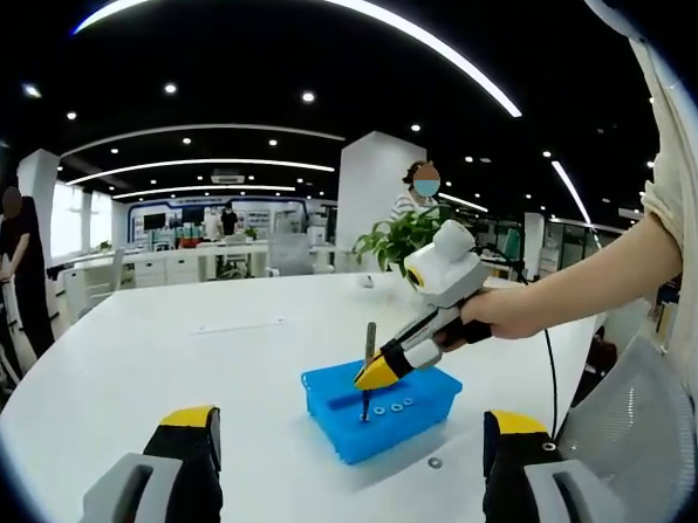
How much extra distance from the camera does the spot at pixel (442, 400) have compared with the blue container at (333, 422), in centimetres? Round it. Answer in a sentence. Along the optical axis, the spot at pixel (442, 400) is offset behind the blue container at (333, 422) by 4 cm.
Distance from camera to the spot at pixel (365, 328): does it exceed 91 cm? No
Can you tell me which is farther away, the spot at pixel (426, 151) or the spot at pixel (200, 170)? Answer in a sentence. Depth comparison of the spot at pixel (426, 151) and the spot at pixel (200, 170): the farther is the spot at pixel (200, 170).
